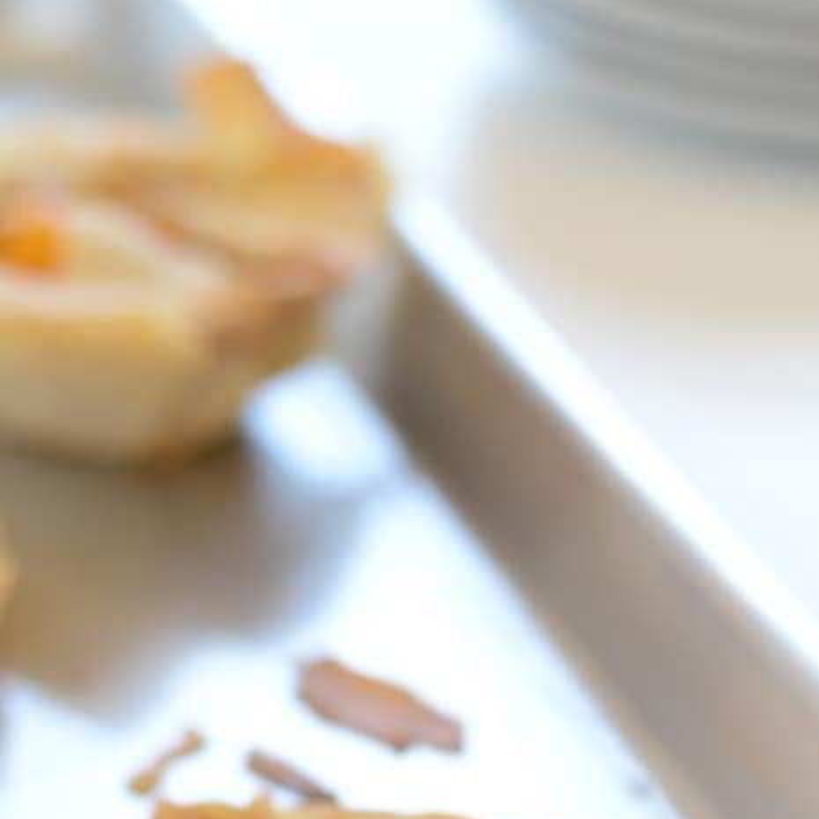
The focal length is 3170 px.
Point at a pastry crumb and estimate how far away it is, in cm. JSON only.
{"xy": [376, 707], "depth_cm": 38.6}
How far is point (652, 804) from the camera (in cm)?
37.8
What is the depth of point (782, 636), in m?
0.363
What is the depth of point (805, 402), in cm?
46.8
